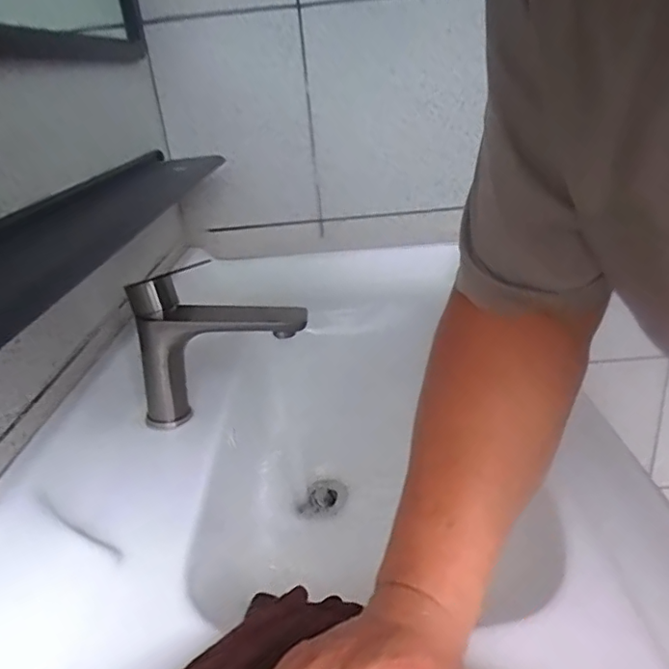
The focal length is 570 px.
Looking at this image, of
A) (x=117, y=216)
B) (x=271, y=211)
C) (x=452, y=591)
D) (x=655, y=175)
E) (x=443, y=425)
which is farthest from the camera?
(x=271, y=211)

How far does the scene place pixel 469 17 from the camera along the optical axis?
30.83 inches

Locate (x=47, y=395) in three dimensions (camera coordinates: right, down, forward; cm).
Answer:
(-24.4, 5.2, 48.3)

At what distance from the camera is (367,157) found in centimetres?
86.3

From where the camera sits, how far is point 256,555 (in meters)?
0.56

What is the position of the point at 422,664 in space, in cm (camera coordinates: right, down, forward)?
(4.1, 15.3, 26.2)

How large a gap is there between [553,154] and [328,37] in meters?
0.61

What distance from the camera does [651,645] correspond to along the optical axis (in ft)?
1.05

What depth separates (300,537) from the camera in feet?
1.95

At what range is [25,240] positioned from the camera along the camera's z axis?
0.45 m

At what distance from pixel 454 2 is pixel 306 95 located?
23.7cm

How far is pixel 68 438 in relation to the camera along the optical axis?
48.7 cm

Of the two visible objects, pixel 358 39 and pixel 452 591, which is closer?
pixel 452 591

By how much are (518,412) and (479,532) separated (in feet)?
0.26

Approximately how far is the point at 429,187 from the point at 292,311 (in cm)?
44.2

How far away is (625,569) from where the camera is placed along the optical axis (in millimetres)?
361

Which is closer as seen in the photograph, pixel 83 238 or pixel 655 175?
pixel 655 175

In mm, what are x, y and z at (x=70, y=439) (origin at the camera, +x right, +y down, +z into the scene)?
(-227, 90, 487)

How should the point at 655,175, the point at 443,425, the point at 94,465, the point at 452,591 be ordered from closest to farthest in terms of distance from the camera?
the point at 655,175, the point at 452,591, the point at 443,425, the point at 94,465

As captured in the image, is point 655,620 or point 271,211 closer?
point 655,620

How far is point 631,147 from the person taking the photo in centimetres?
25.1

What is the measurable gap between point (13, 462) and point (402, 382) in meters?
0.49

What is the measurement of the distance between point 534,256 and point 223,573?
395 millimetres
